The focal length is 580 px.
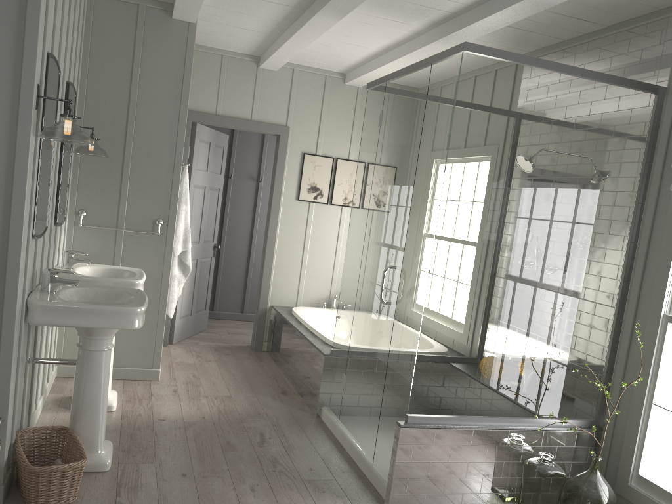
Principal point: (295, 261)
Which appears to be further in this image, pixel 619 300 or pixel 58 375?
pixel 58 375

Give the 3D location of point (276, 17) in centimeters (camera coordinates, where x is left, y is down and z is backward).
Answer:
(13, -174, -414)

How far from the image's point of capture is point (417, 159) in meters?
3.14

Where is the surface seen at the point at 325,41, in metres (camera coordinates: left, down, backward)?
(-0.24, -1.74, -4.60)

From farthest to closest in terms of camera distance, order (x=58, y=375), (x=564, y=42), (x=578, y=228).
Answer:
(x=58, y=375), (x=564, y=42), (x=578, y=228)

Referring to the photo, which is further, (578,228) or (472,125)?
(578,228)

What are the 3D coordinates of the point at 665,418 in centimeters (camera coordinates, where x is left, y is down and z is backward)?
(-186, 79, -291)

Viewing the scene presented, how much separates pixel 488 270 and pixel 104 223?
2710mm

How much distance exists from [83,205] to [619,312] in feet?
11.6

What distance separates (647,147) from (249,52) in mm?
3383

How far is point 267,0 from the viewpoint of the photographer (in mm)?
3809

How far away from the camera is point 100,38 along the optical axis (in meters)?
4.06

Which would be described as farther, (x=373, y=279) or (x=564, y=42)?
(x=564, y=42)

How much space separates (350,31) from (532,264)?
7.34 feet

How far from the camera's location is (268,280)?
5647 mm

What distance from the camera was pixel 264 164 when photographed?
681 centimetres

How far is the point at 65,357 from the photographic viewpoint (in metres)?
4.28

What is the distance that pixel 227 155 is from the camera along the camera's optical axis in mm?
6704

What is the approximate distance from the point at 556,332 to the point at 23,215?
272 centimetres

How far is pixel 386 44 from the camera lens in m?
4.48

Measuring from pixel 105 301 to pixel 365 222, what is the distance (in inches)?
65.6

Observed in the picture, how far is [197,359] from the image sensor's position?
17.0 feet

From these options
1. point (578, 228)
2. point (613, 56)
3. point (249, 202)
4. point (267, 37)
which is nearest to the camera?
point (578, 228)
